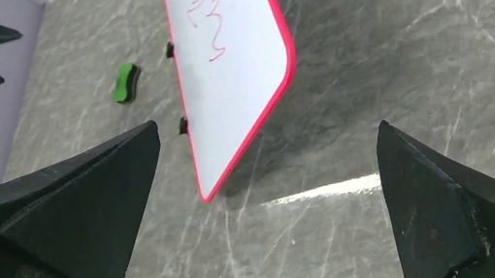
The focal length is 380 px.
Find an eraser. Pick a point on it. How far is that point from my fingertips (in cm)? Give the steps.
Where the fingertips would meet: pixel (265, 132), depth ≈ 14.9 cm
Eraser: pixel (124, 82), depth ≈ 67.6 cm
Ahead = object depth - fingertip depth = 67.6 - 14.9 = 52.7 cm
Right of the fingertips ≈ -27.0 cm
Down from the fingertips ≈ -2.3 cm
Total distance = √(ahead² + right² + down²) = √(52.7² + (-27.0)² + (-2.3)²) = 59.3 cm
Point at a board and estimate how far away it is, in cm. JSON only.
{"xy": [229, 77], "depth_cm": 40.4}
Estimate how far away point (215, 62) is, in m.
0.44
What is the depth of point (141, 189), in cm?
13.1
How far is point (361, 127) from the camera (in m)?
0.45
